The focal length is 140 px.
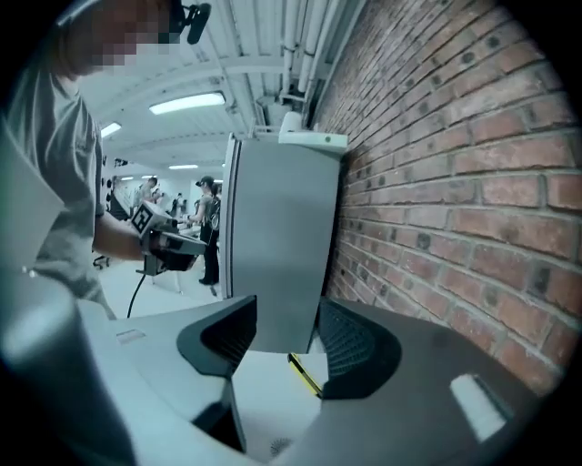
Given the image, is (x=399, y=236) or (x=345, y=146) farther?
(x=345, y=146)

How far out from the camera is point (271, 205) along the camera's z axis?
0.62 meters

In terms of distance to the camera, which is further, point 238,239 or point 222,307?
point 238,239

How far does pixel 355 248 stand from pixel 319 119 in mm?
1515

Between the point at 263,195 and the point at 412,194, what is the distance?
1.832 feet

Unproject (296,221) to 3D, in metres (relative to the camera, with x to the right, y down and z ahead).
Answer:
(0.023, -0.046, 0.649)

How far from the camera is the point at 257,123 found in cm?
221.9

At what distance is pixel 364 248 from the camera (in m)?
0.51

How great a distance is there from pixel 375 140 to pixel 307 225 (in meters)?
0.47

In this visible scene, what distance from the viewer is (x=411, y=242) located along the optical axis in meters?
0.29

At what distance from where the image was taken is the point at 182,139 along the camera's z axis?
98.17 inches

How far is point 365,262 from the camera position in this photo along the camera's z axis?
48.6 centimetres

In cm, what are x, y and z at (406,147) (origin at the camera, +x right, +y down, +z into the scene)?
(33.1, -24.2, 29.3)

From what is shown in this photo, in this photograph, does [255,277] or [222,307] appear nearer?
[222,307]

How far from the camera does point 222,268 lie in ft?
2.06

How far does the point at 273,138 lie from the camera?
3.569ft

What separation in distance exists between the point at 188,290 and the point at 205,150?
141.93 inches
